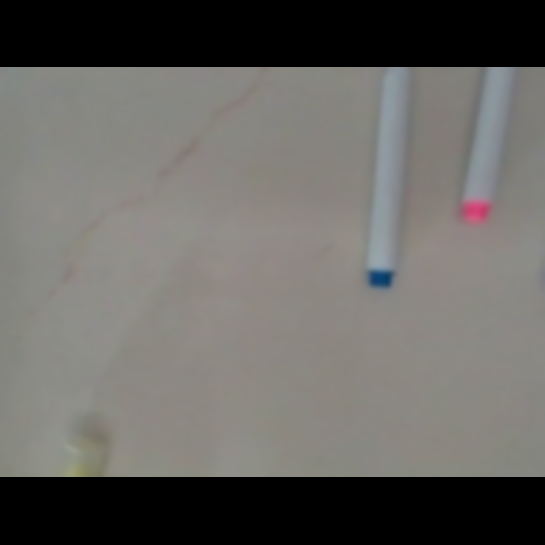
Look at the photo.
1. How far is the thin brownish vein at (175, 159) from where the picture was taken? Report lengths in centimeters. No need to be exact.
20cm
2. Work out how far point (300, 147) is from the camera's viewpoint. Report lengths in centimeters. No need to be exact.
20cm
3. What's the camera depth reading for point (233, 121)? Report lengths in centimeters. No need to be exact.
20cm
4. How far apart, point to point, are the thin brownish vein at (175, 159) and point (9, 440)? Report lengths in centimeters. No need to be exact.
12cm
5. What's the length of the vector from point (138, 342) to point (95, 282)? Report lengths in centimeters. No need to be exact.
3cm
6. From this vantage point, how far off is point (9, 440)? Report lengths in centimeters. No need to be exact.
20cm
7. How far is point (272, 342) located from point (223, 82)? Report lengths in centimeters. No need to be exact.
9cm
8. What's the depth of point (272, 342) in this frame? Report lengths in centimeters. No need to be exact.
19cm
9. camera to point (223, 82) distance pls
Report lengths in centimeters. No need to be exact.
20cm
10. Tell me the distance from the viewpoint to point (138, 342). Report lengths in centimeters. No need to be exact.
20cm
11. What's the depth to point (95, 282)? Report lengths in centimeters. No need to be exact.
20cm
